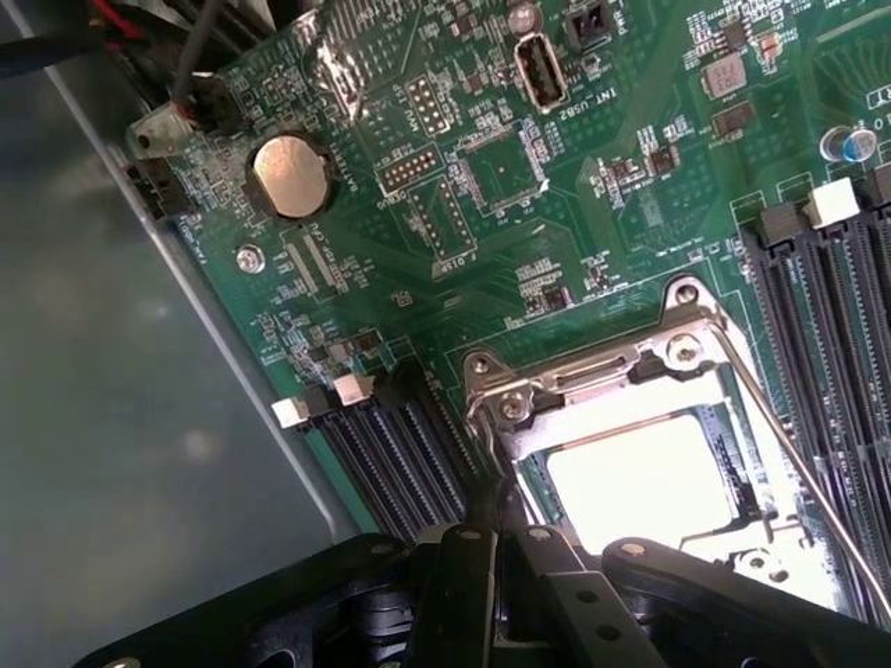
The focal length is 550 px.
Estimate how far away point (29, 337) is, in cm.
10.7
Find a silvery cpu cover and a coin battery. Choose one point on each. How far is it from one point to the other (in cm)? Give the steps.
Silvery cpu cover: at (614, 379), depth ≈ 14.0 cm
Coin battery: at (291, 177), depth ≈ 13.5 cm
Gap across the image ≈ 9.6 cm
Depth gap = 14.0 - 13.5 = 0.5 cm
Straight-line distance = √(gap across the image² + depth gap²) = √(9.6² + 0.5²) = 9.6 cm
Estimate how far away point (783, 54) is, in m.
0.112
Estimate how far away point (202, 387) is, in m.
0.146
